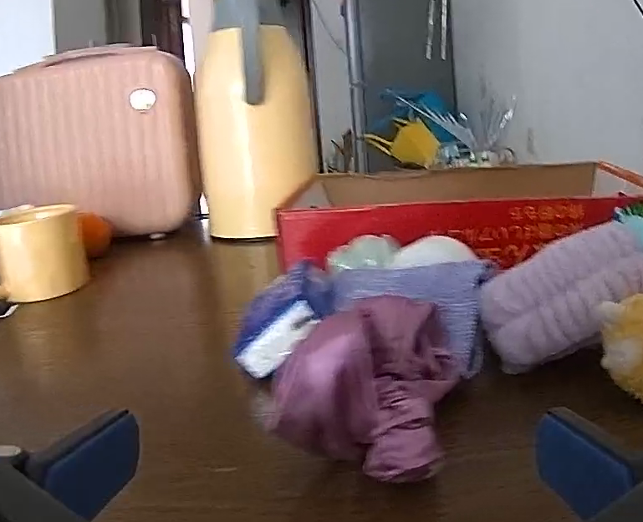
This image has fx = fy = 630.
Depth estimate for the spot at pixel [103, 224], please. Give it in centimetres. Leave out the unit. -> 71.4
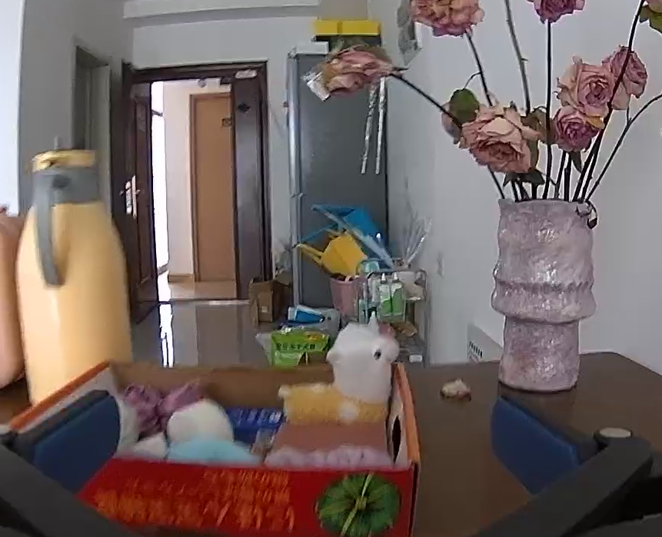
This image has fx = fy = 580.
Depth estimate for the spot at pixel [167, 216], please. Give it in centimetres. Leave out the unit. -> 511.4
